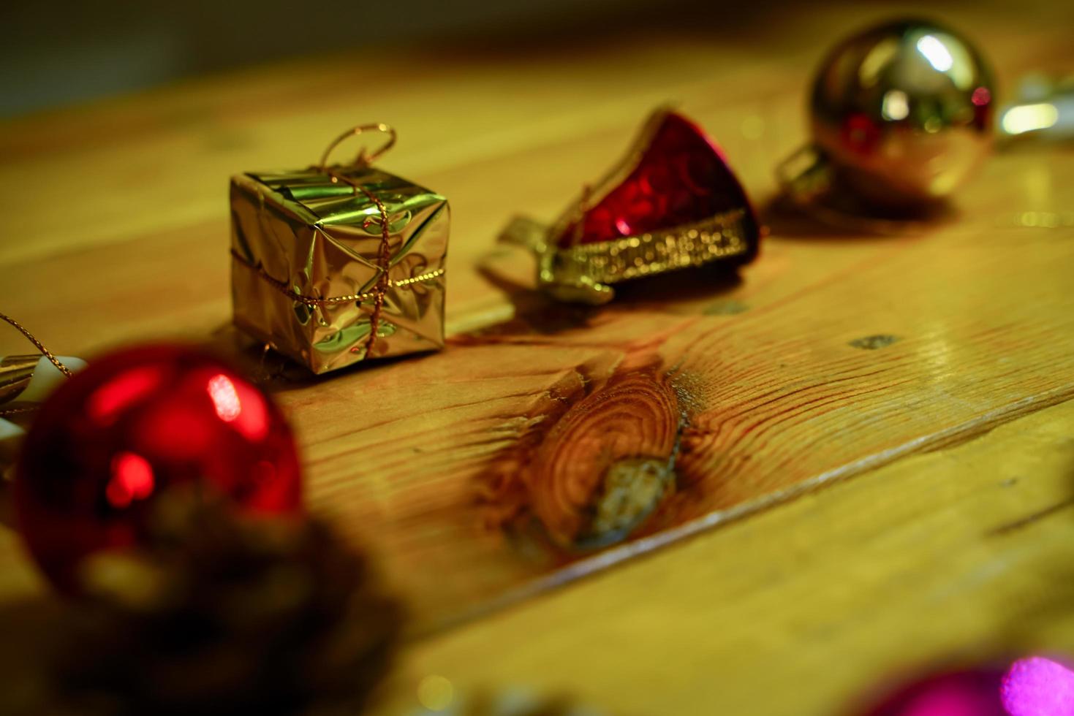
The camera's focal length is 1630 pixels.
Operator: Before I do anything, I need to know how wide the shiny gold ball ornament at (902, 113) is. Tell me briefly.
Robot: Roughly 33 millimeters.
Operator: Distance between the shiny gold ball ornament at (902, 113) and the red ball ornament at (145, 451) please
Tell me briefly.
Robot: My estimate is 156 millimeters.
